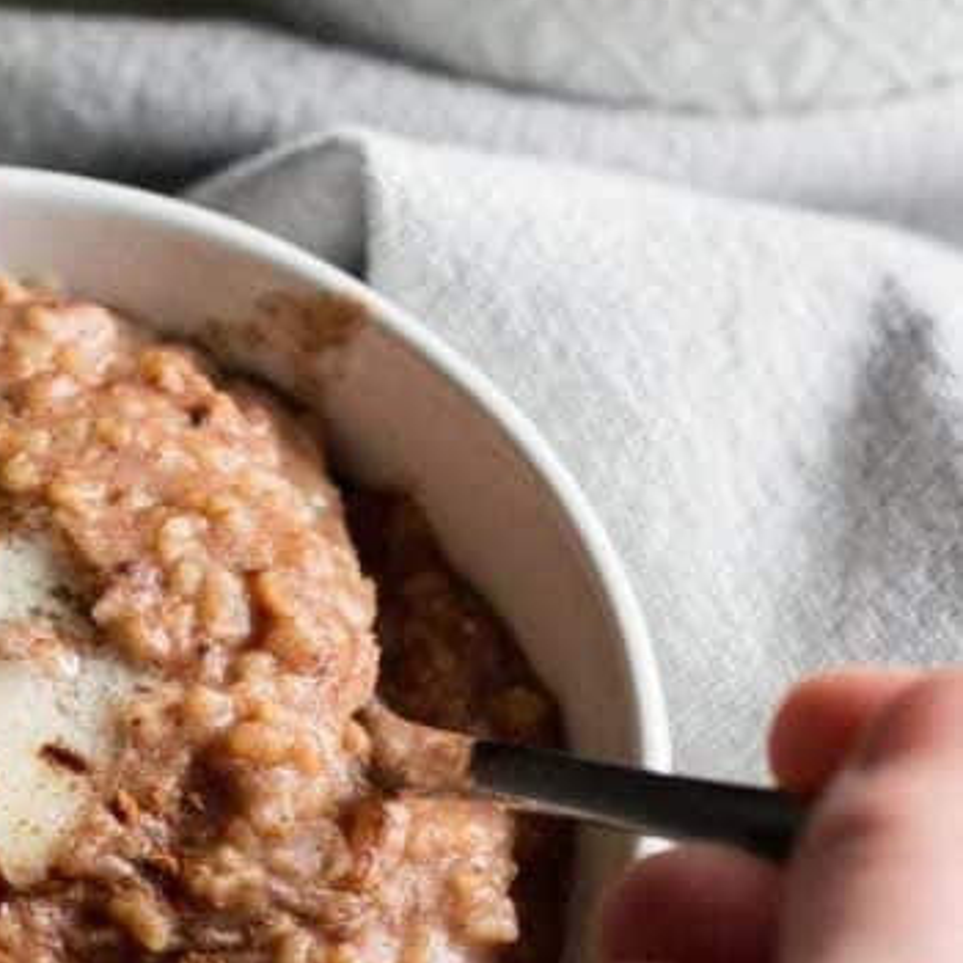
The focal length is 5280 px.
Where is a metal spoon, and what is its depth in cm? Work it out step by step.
Location: (579, 788)
Opposite edges: (370, 747), (799, 832)
Size in pixels = √((799 − 370)² + (832 − 747)²) = 437 px
Physical size ≈ 3.6 cm
Depth = focal length × physical size / size in pixels = 5280 × 3.6 / 437 = 43.5 cm
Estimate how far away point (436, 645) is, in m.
0.479
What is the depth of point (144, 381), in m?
0.479
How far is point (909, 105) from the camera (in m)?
0.559
